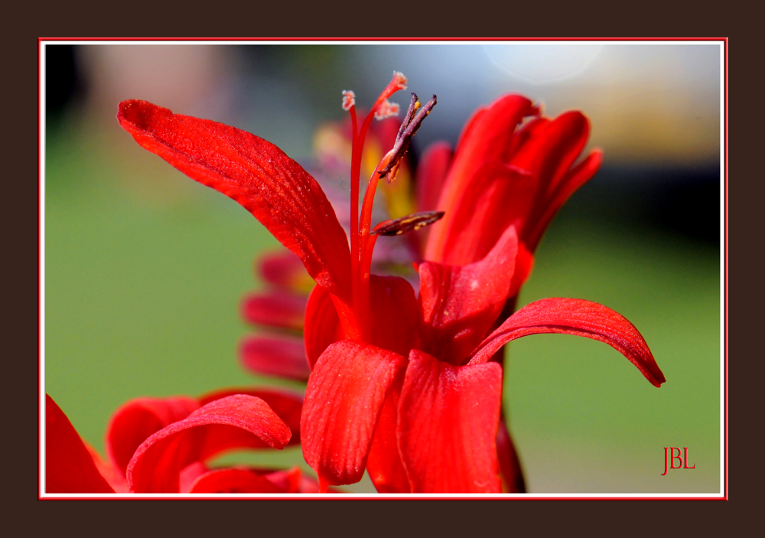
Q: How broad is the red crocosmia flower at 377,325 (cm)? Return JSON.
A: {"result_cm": 4.3}
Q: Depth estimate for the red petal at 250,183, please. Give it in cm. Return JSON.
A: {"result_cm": 6.7}
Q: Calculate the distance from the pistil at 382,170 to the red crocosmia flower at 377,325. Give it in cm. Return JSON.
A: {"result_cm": 1.3}
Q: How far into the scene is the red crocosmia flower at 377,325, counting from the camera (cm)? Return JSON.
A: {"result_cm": 7.2}
